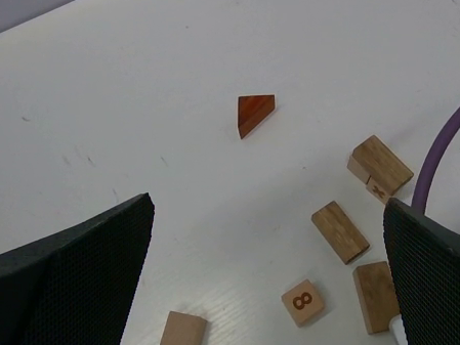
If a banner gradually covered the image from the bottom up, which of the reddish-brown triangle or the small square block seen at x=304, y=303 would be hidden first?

the small square block

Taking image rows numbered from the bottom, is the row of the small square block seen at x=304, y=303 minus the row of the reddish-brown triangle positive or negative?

negative

